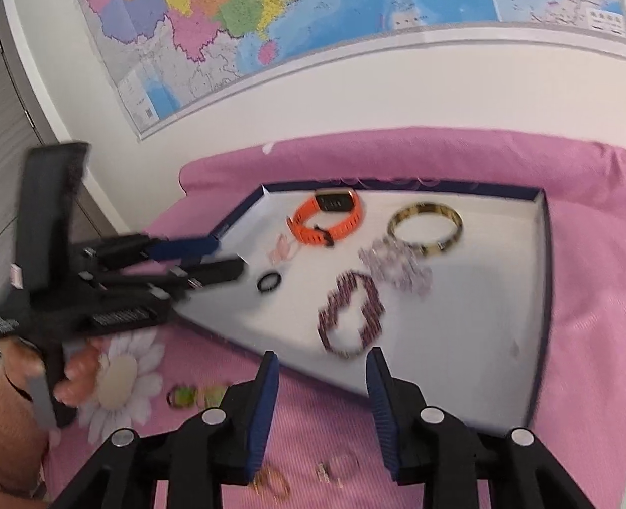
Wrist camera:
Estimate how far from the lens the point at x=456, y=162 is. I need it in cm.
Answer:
around 28.3cm
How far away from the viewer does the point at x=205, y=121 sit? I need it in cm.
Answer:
around 49.8cm
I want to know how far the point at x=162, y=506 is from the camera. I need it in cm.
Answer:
around 12.9cm
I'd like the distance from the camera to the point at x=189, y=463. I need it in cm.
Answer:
around 5.4cm
